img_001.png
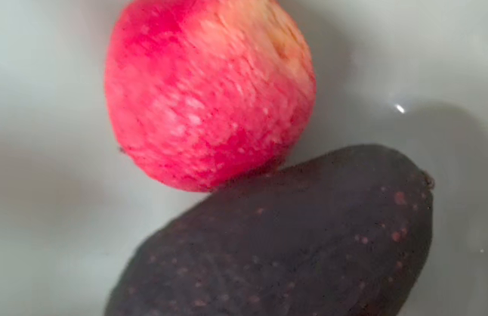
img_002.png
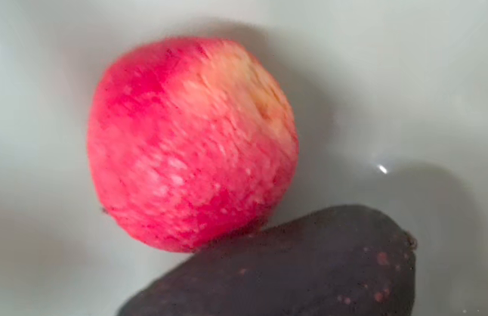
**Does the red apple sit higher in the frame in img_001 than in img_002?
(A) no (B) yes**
(B) yes

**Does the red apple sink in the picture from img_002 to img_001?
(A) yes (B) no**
(B) no

